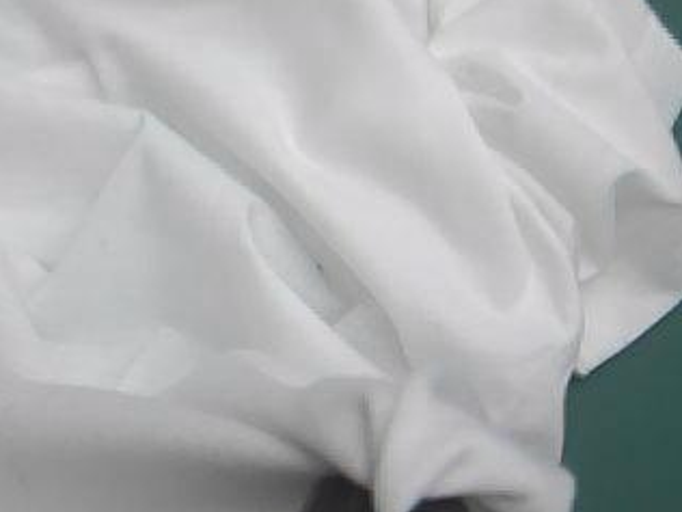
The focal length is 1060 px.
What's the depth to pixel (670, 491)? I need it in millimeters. around 310 millimeters
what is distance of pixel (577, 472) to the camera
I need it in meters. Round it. around 0.31 meters
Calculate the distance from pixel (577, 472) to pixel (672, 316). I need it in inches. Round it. around 2 inches
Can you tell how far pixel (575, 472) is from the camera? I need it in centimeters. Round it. around 31 centimeters
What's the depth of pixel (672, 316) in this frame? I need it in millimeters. around 328 millimeters
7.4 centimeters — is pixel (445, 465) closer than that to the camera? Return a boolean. false
